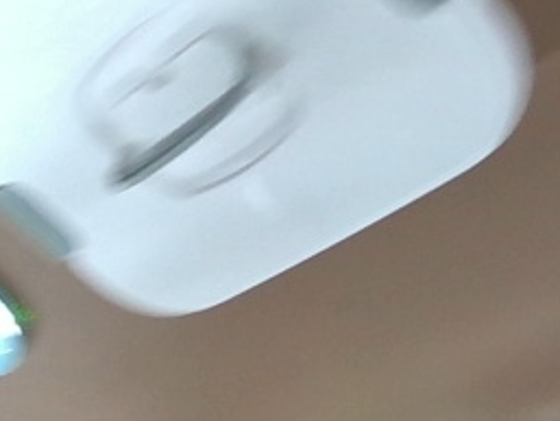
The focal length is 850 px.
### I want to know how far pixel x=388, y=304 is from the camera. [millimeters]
about 747 millimeters

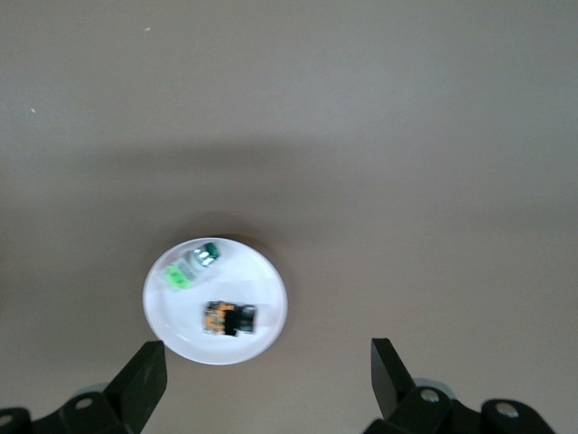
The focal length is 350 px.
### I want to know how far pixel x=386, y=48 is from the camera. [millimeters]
about 397 millimeters

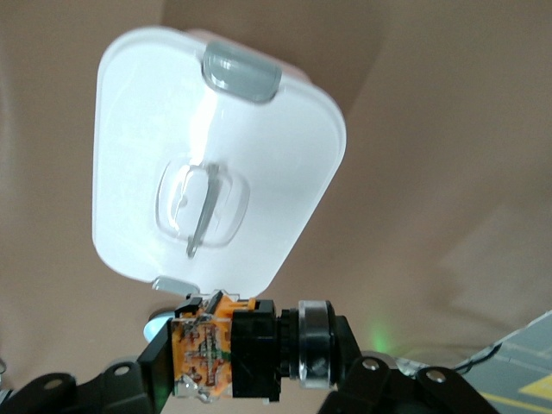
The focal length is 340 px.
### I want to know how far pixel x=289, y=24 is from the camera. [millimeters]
about 393 millimeters

